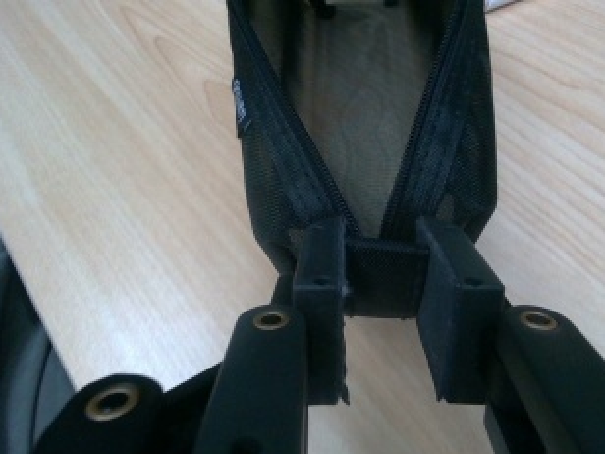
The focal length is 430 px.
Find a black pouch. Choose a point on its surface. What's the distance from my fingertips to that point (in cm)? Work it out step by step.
Where the fingertips would meet: at (370, 260), depth ≈ 11.2 cm
Black pouch: at (364, 111), depth ≈ 21.7 cm
Ahead = object depth − fingertip depth = 21.7 − 11.2 = 10.5 cm
Right of the fingertips ≈ 0.5 cm
Down from the fingertips ≈ -7.0 cm
Total distance = √(ahead² + right² + down²) = √(10.5² + 0.5² + (-7.0)²) = 12.6 cm
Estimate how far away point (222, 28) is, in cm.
26.3
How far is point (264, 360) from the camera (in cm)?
6.3
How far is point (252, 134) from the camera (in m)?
0.111
